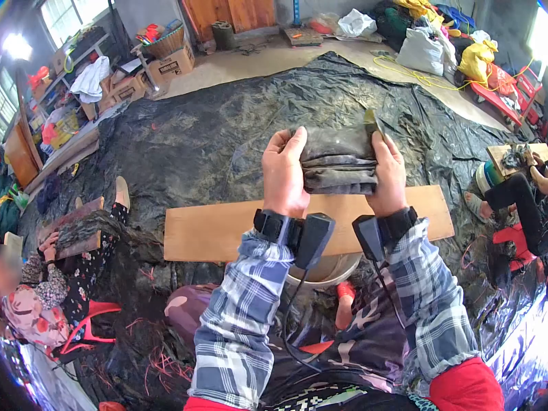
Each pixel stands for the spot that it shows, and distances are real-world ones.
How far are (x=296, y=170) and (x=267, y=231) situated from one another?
0.268ft

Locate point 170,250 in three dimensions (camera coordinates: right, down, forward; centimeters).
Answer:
(-31.1, 13.6, 56.5)

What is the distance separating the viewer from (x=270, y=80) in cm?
143.8

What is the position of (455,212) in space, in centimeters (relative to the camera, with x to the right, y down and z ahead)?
(104.0, 4.5, 87.5)

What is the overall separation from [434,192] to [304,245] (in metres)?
0.56

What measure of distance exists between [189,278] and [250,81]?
4.861ft

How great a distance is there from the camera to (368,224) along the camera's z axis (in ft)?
0.88

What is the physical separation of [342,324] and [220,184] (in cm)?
88.3

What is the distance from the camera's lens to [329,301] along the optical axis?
81.3cm

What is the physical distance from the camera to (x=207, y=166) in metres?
1.15

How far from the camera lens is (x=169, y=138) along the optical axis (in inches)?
51.52

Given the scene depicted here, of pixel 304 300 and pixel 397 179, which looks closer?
pixel 397 179

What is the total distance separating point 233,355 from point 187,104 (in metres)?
1.71

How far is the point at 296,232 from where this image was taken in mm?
257

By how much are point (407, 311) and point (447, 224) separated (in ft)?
1.41

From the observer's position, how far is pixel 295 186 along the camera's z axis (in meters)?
0.26

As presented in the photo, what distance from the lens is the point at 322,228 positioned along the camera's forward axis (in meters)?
0.24

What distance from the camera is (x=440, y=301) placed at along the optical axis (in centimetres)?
21.6

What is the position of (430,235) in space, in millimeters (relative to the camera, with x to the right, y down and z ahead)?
(462, 90, 491)
